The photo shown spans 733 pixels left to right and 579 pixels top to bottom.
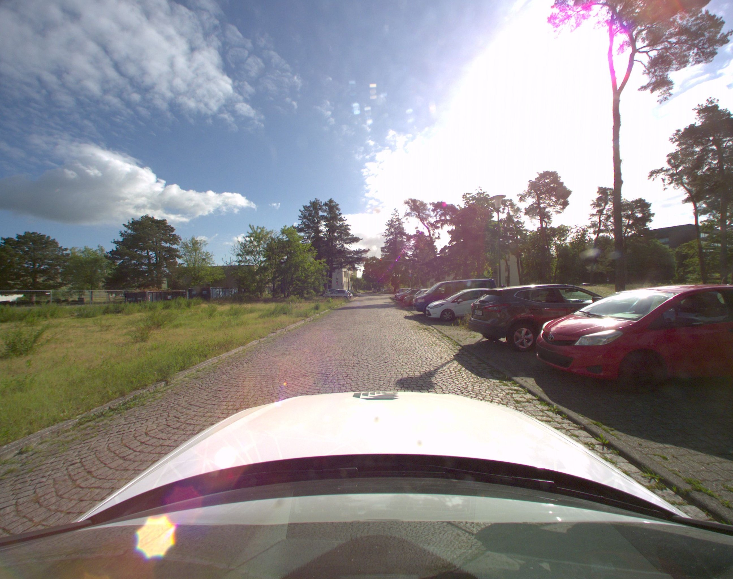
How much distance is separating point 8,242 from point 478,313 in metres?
98.7

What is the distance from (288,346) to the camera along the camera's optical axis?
7605 mm

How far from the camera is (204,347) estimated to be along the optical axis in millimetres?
6878

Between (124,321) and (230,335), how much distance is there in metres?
11.2

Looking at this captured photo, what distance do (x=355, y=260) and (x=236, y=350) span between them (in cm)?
4845

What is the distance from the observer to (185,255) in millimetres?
59780

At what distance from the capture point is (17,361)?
21.7 feet

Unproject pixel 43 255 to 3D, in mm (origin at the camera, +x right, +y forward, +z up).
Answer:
(-76828, 64259, 7486)

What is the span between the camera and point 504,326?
21.6 feet

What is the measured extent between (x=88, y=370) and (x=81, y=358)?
177 cm

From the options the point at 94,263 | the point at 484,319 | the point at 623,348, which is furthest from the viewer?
the point at 94,263

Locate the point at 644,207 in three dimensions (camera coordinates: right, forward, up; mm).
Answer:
(51526, 51883, 15063)

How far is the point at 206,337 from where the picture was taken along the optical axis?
29.3 ft

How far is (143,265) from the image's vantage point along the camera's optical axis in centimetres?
5666

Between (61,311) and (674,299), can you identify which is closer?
(674,299)

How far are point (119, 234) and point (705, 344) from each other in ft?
251

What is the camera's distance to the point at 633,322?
4.08 meters

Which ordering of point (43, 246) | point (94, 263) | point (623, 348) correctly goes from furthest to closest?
point (43, 246)
point (94, 263)
point (623, 348)

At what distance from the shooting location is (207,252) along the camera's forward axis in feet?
209

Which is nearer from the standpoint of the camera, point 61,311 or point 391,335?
point 391,335

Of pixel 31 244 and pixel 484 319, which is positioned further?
pixel 31 244

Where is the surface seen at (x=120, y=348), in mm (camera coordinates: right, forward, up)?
(-6492, 7096, -1551)

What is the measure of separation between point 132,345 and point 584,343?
36.8 feet
